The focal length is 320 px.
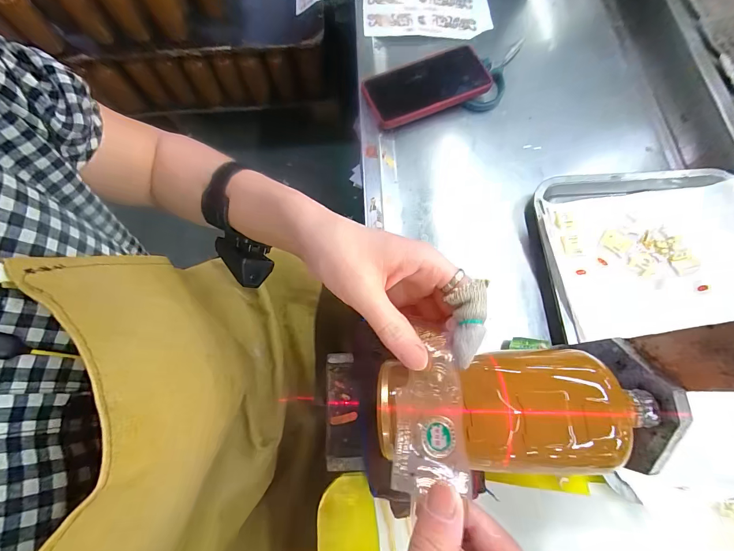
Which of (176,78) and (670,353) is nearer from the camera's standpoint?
(670,353)

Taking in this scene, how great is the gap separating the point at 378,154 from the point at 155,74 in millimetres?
1140

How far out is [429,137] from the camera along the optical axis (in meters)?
0.443

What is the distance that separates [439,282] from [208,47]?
120.9 centimetres

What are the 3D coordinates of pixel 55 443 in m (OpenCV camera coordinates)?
(-0.155, 0.083, 0.160)

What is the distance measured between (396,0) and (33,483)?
27.46 inches

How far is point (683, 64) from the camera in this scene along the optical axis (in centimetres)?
48.1

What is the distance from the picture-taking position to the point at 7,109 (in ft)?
0.577

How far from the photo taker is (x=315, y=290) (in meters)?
0.491

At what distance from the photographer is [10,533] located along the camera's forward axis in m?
0.140

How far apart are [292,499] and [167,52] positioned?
1282 millimetres

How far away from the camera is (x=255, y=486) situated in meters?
0.355

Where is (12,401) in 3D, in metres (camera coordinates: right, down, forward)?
(-0.164, 0.058, 0.150)

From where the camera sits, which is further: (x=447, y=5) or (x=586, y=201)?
(x=447, y=5)

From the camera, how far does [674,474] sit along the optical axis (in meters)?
0.310

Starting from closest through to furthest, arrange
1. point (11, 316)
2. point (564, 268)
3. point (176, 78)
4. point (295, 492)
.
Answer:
point (11, 316) → point (564, 268) → point (295, 492) → point (176, 78)

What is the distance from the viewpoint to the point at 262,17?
1.206 meters

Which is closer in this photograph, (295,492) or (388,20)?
(295,492)

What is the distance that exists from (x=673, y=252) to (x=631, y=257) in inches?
2.41

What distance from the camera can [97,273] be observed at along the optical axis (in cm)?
18.6

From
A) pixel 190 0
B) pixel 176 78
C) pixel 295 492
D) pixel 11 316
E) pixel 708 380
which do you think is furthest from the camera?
pixel 176 78

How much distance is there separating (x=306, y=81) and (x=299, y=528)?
1241 millimetres

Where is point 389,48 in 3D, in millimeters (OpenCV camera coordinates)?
(35, -349, 497)
